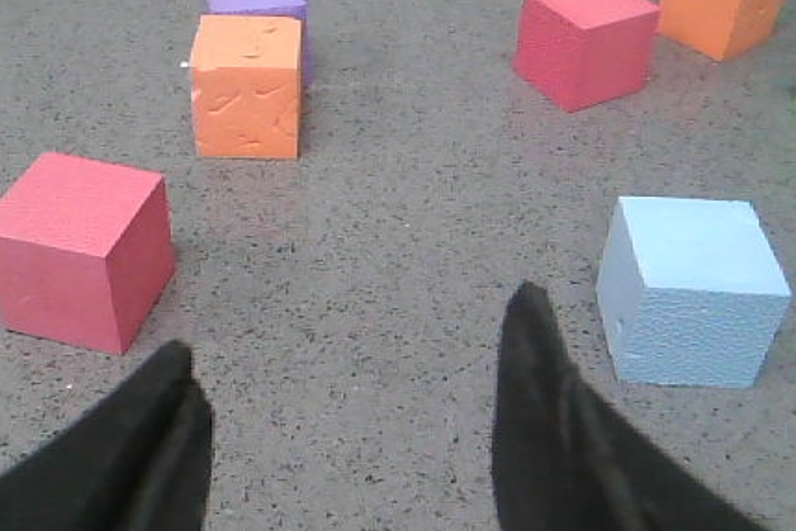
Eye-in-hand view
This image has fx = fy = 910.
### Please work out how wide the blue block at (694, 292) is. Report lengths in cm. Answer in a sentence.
The real width of the blue block at (694, 292) is roughly 8.7 cm.

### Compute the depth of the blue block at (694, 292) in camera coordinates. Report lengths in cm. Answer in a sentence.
The camera's distance to the blue block at (694, 292) comes out to 37.3 cm.

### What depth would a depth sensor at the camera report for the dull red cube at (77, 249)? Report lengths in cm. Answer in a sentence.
Looking through the camera, the dull red cube at (77, 249) is about 38.0 cm away.

